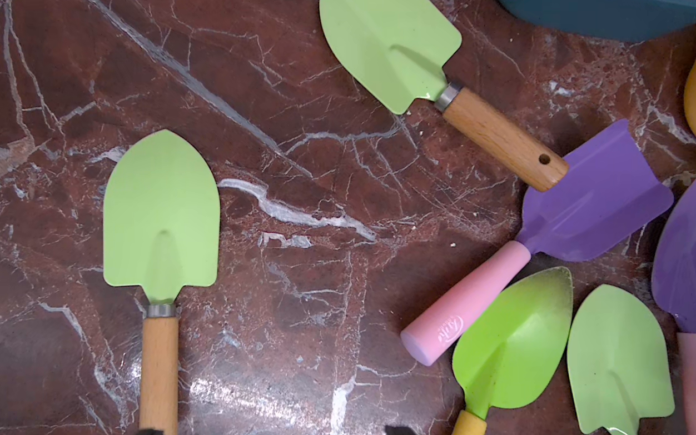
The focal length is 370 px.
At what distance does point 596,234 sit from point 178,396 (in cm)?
30.7

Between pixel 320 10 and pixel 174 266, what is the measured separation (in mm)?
185

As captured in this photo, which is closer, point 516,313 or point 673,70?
point 516,313

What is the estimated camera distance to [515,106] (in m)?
0.297

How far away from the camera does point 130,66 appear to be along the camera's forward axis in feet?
0.746

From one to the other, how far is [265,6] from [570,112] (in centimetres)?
22.7

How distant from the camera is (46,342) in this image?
0.210 m

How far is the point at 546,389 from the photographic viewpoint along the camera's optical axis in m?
0.302

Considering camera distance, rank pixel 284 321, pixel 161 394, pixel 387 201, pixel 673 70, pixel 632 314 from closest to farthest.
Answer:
pixel 161 394
pixel 284 321
pixel 387 201
pixel 632 314
pixel 673 70

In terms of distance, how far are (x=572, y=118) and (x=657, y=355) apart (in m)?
0.170

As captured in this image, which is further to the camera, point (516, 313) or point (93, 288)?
point (516, 313)

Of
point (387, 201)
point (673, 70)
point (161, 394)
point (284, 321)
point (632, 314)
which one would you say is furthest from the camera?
point (673, 70)

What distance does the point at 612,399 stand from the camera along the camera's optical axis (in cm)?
31.0

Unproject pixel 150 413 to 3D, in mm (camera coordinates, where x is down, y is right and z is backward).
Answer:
(110, -117, -200)

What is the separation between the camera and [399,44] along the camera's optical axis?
272 millimetres

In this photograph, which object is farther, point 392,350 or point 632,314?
point 632,314

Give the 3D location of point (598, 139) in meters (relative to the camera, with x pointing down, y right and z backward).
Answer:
(-0.048, 0.161, -0.291)

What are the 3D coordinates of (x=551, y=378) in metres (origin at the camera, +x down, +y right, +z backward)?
(0.111, 0.143, -0.303)

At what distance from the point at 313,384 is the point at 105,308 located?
15.0cm

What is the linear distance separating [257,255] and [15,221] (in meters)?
0.161

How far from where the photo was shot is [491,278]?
0.886 ft

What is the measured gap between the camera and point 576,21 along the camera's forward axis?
0.280 metres

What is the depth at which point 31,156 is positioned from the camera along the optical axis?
21.0 centimetres
